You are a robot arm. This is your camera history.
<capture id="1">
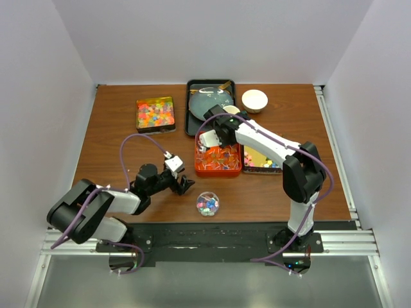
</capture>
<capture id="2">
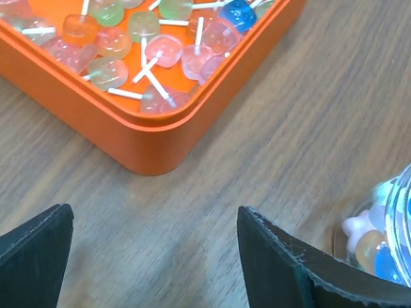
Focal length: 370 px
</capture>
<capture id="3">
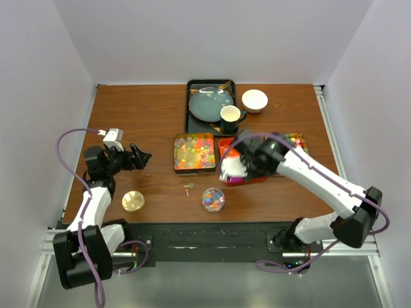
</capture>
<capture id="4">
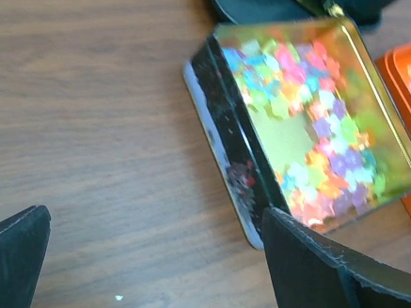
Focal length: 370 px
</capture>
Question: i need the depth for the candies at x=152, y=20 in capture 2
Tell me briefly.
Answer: The candies at x=152, y=20 in capture 2 sits about 9.2 inches away.

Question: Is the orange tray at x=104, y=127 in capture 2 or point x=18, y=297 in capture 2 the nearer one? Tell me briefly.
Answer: Point x=18, y=297 in capture 2, by the look of it.

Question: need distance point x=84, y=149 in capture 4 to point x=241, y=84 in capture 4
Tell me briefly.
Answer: About 5.7 inches, straight-line.

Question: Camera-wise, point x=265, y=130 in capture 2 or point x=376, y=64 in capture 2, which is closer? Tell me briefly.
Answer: Looks like point x=265, y=130 in capture 2.

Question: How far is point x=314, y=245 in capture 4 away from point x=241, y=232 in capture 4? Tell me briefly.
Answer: Estimated: 7.5 inches.

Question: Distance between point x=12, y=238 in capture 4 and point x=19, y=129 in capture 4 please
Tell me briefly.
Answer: Best guess: 5.8 inches.

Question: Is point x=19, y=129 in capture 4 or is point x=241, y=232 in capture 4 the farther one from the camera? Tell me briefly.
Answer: Point x=241, y=232 in capture 4 is deeper.

